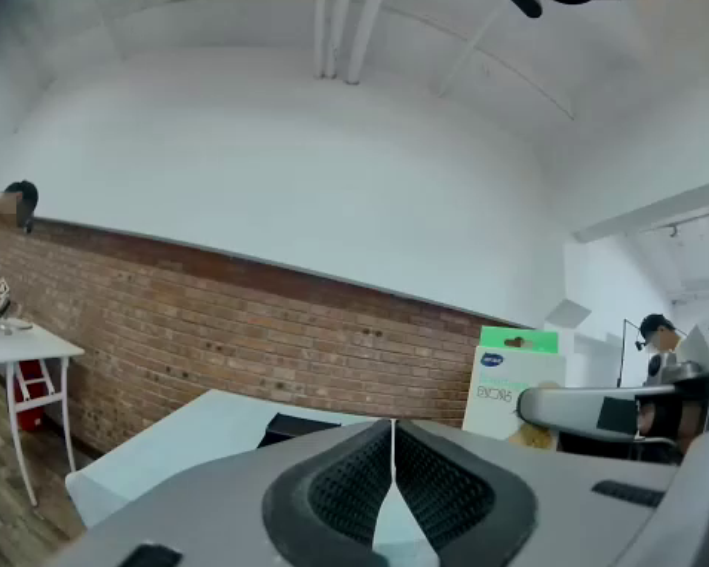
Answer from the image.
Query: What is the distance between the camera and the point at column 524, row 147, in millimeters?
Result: 1545 mm
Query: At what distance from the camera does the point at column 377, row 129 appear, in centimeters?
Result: 124.7 cm
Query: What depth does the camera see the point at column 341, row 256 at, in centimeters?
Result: 106.7 cm
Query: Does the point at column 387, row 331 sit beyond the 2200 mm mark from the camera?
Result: No
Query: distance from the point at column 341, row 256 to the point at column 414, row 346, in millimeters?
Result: 629 mm
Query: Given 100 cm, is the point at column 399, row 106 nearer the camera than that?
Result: No
